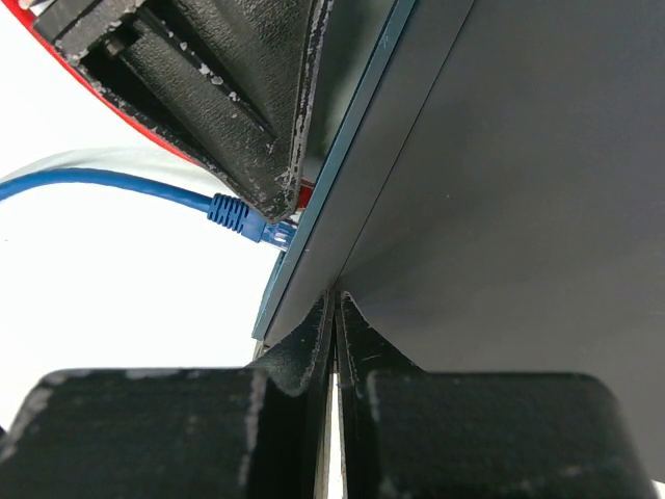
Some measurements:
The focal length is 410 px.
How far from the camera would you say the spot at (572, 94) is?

13.0 centimetres

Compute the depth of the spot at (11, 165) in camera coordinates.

17.6 centimetres

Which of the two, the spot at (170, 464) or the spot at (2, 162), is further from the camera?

the spot at (2, 162)

